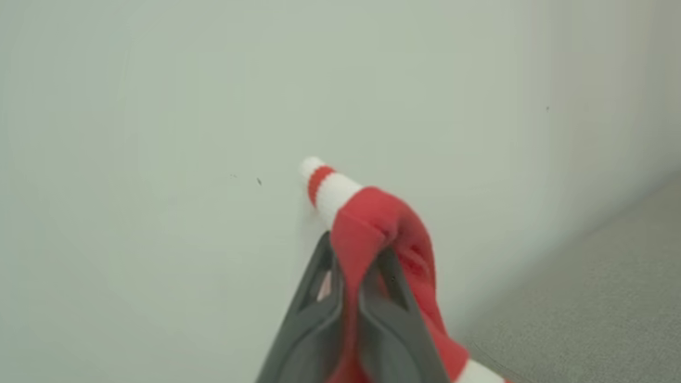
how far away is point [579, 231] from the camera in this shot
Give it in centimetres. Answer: The camera is 94.3 centimetres from point [579, 231].
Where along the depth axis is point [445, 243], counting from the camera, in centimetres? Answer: About 75.3 centimetres from the camera.
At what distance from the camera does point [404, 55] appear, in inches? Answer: Approximately 26.3 inches.
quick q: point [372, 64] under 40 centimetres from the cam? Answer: No.
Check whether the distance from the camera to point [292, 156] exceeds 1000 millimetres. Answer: No.
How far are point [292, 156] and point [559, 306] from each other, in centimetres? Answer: I'd say 42.6 centimetres.
